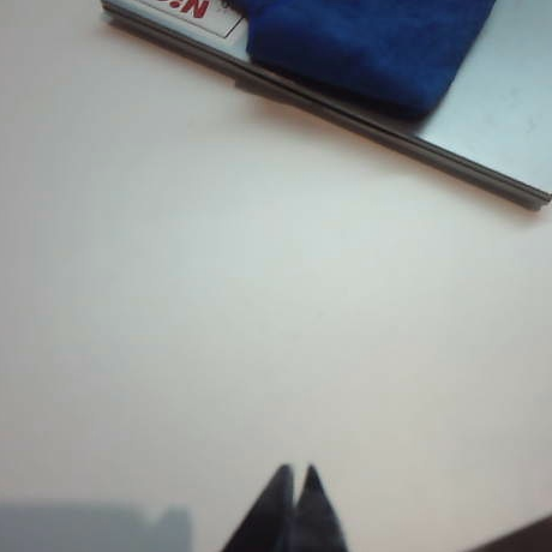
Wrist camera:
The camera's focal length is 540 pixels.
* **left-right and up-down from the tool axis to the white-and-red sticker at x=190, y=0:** Left 4.0 inches, then up 2.3 inches
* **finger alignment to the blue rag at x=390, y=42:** Right 1.2 inches, then up 1.5 inches
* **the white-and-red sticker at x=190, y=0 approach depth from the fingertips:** 13.5 inches
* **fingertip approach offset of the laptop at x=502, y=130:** 11.2 inches
